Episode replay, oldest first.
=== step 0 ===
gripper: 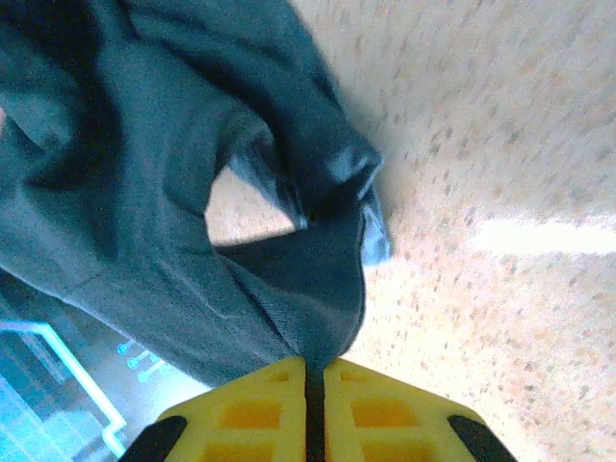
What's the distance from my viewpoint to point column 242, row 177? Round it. 0.26 m
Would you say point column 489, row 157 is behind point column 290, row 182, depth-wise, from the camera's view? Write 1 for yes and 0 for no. 0
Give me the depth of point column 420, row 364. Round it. 0.24 m
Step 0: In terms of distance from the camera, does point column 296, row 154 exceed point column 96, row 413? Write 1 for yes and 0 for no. 0
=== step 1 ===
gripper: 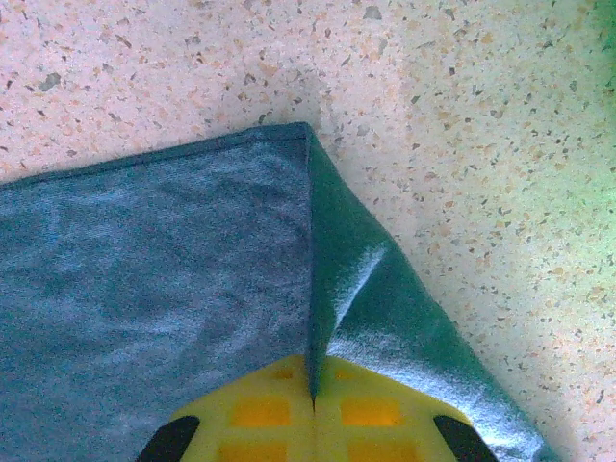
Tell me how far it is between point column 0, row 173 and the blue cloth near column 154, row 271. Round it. 0.06 m
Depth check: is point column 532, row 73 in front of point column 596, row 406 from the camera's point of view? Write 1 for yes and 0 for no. 1
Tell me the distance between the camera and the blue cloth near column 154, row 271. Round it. 0.13 m
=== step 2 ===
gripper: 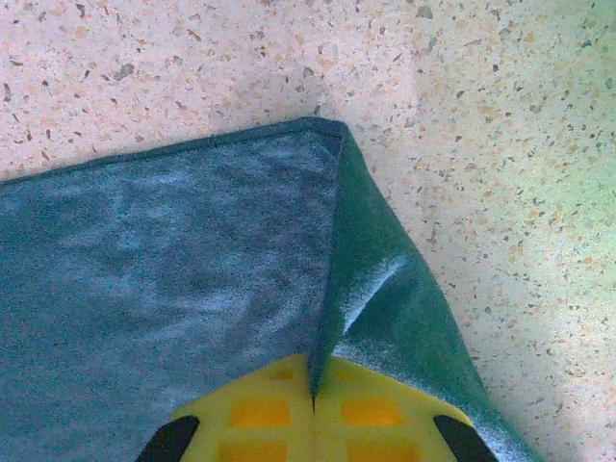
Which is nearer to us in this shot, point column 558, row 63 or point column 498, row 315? point column 558, row 63
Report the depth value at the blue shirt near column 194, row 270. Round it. 0.14 m
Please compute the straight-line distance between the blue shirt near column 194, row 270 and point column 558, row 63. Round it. 0.15 m
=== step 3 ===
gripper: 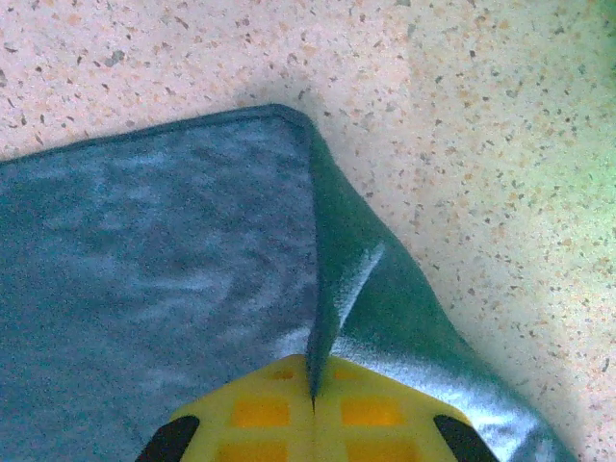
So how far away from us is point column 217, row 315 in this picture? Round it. 0.16 m
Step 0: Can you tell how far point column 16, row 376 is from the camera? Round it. 0.64 m
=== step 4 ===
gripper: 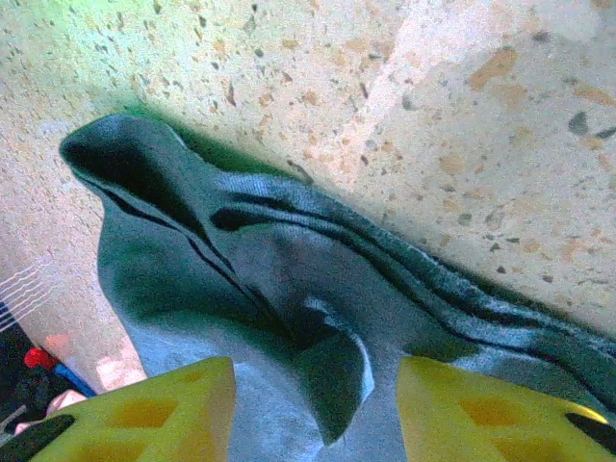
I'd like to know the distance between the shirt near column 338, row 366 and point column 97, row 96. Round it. 0.11 m
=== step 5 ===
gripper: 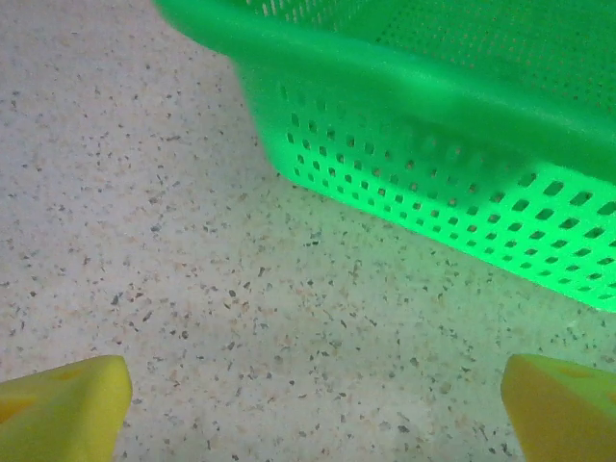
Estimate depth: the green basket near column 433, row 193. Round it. 0.14 m
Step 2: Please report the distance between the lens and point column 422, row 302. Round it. 0.15 m
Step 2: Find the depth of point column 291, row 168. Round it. 0.14 m
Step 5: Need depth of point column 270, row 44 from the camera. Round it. 0.10 m
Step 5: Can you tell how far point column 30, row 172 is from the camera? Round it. 0.19 m
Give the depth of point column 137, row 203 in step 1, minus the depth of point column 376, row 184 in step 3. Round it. -0.02 m
